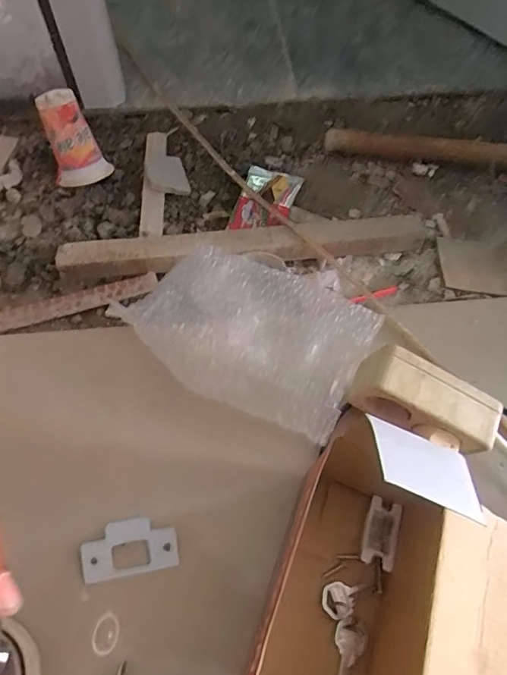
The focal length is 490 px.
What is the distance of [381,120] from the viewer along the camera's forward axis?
2.255 feet

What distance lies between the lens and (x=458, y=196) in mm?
599

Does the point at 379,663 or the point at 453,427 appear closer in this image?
the point at 379,663

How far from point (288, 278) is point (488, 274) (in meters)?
0.24

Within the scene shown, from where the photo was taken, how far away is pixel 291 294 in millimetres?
420

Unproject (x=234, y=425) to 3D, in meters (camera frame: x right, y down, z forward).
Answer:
(-0.016, 0.075, 0.416)

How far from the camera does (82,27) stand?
58.5 cm

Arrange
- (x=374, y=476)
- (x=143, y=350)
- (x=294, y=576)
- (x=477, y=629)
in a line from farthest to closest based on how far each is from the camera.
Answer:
(x=143, y=350)
(x=374, y=476)
(x=294, y=576)
(x=477, y=629)

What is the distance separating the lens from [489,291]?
0.51 metres

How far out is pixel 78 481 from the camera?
1.364 feet

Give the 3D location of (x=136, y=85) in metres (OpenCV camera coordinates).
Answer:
(-0.169, -0.364, 0.705)

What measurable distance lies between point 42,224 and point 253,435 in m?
0.36

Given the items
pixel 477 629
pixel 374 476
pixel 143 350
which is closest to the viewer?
pixel 477 629

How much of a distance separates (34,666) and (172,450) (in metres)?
0.17

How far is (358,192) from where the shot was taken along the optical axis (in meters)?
0.60

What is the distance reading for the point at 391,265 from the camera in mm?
549

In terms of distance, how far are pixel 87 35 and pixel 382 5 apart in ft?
1.77

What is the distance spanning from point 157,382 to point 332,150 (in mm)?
393

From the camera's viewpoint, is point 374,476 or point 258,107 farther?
point 258,107

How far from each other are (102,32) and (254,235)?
342mm

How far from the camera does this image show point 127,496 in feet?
1.34

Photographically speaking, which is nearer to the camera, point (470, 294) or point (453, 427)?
point (453, 427)

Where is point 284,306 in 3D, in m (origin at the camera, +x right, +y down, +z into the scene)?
(0.027, -0.026, 0.417)
